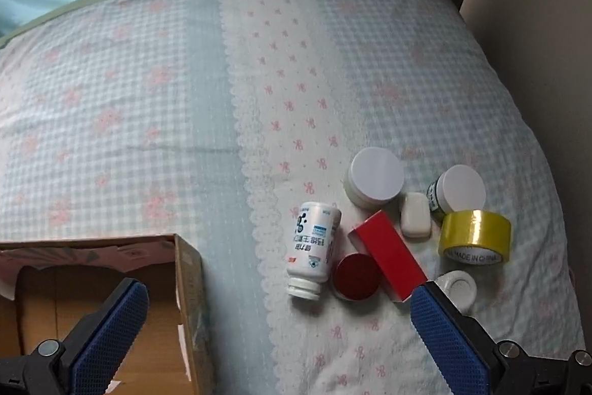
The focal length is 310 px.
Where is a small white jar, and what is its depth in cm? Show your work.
Position in the image: (374, 180)
Edge pixels: (360, 207), (388, 150)
Size in the image = √((388 − 360)² + (207 − 150)²) = 64 px
Physical size ≈ 7.9 cm
Depth = focal length × physical size / size in the image = 310 × 7.9 / 64 = 38.3 cm
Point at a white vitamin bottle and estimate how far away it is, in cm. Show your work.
Position in the image: (306, 264)
Edge pixels: (302, 297), (321, 203)
Size in the image = √((321 − 302)² + (297 − 203)²) = 96 px
Physical size ≈ 10.5 cm
Depth = focal length × physical size / size in the image = 310 × 10.5 / 96 = 33.9 cm
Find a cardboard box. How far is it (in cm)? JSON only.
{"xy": [31, 291], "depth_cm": 32.9}
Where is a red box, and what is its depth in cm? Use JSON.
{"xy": [374, 237], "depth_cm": 34.0}
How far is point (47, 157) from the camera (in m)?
0.402
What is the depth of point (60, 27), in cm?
50.0
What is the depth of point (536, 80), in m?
0.512
